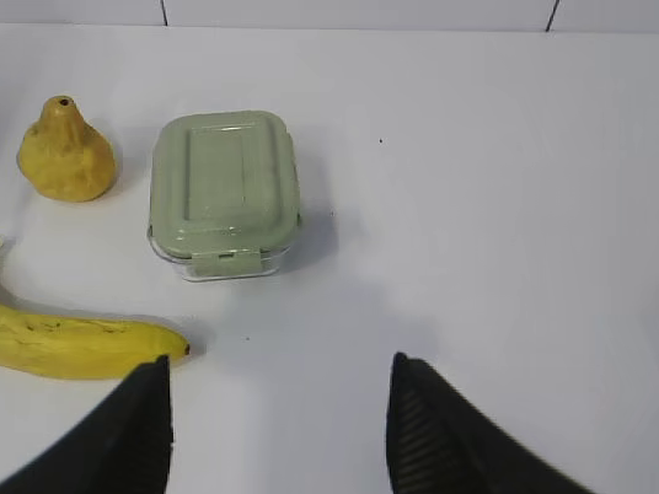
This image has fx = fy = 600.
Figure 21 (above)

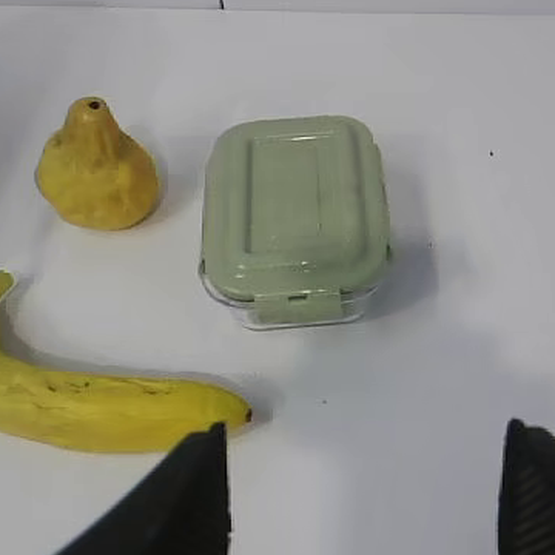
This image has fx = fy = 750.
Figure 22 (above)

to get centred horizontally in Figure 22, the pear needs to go right.
